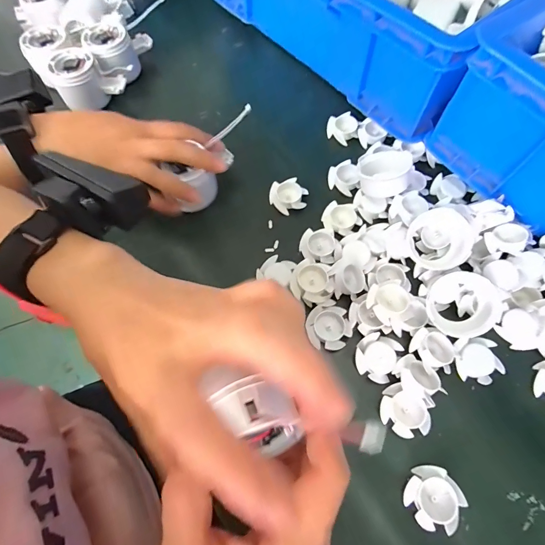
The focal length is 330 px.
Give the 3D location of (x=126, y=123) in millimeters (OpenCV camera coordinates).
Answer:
(-140, -143, 320)

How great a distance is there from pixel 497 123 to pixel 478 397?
244mm

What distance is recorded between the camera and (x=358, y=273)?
318 mm

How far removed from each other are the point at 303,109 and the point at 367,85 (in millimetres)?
91

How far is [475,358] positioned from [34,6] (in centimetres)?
67.9

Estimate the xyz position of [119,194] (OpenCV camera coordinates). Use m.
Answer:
(-0.094, -0.048, 0.205)

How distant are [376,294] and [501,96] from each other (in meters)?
0.20

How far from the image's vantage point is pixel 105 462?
350 mm

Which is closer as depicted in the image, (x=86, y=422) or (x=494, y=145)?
(x=494, y=145)

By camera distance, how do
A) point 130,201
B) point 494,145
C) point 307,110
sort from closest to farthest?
point 130,201 → point 494,145 → point 307,110

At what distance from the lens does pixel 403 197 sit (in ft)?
1.13

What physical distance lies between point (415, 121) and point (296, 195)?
0.504 feet

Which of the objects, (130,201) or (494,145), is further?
(494,145)

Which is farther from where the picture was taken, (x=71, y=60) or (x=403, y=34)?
(x=71, y=60)

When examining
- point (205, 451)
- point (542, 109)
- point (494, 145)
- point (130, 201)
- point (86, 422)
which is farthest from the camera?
point (86, 422)

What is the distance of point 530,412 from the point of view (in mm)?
282

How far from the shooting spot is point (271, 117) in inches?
18.23

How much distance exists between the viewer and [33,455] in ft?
0.70

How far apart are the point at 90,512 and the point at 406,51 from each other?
539mm

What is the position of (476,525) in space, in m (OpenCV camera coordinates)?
(0.152, 0.189, 0.249)

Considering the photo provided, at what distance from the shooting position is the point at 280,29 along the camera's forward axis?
18.67 inches

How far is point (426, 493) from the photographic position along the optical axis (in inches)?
10.00

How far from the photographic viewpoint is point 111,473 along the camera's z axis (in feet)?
1.13
